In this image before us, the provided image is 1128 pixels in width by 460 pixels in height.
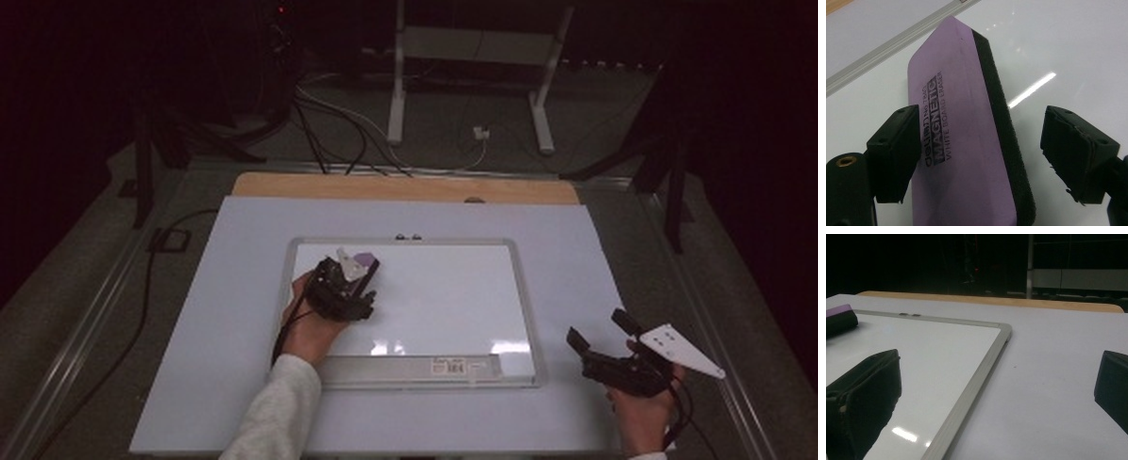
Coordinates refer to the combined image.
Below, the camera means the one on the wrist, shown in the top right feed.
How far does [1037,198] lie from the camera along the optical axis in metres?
0.112

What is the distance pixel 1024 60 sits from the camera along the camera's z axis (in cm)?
15.2

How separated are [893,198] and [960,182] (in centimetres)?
2.5

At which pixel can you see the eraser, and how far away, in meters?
[961,141], 0.081 meters

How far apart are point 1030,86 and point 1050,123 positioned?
56 millimetres

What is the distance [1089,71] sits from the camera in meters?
0.142

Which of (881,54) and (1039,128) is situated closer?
(1039,128)

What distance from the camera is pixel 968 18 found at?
0.582ft

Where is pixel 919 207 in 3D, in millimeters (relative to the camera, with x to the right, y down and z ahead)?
(-25, 41, 87)

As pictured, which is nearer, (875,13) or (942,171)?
(942,171)

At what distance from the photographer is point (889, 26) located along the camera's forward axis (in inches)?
7.80

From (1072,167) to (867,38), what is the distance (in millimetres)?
208

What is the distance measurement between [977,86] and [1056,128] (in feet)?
0.120

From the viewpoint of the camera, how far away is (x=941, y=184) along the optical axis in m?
0.082

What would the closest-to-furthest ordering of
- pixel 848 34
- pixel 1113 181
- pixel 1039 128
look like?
pixel 1113 181, pixel 1039 128, pixel 848 34

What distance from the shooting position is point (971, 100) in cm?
8.4

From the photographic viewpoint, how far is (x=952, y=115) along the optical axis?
8.9 cm

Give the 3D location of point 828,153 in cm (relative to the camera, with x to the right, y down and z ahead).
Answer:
(-10.5, 2.9, 13.5)
